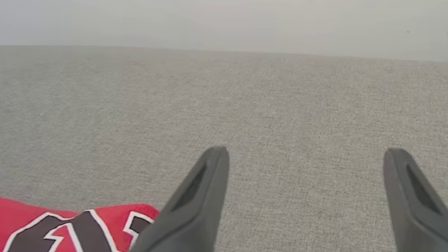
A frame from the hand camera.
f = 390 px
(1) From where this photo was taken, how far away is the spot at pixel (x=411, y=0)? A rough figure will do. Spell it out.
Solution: Fifty-six centimetres.
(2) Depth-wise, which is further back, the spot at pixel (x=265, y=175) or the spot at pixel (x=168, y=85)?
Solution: The spot at pixel (x=168, y=85).
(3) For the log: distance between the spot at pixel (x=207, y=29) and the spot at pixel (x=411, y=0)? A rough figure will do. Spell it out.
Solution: Thirty-six centimetres.
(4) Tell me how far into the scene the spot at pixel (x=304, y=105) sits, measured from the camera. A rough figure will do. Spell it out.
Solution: Thirty-seven centimetres.
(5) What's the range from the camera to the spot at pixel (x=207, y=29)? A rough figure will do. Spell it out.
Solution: Seventy-three centimetres.
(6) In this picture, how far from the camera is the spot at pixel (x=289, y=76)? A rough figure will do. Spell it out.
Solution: Forty-two centimetres.
